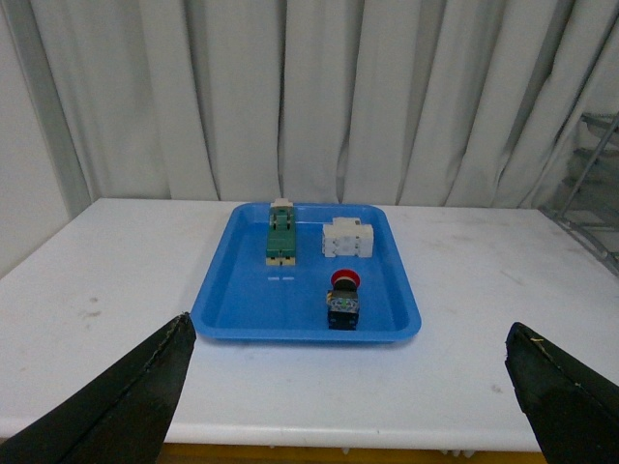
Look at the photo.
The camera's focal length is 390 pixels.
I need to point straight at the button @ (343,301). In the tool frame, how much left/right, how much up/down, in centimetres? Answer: In the gripper's own frame, pointing the fingers straight at the button @ (343,301) calls for a shift of 3.3 cm to the right and 22.5 cm down.
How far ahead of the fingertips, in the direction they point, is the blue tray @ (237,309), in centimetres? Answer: Looks like 30.4 cm.
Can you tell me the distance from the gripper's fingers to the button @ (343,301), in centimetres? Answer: The button @ (343,301) is 36.3 cm away.
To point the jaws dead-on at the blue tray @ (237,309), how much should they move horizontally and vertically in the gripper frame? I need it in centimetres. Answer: The gripper should go 10.0 cm to the left and 25.7 cm down.
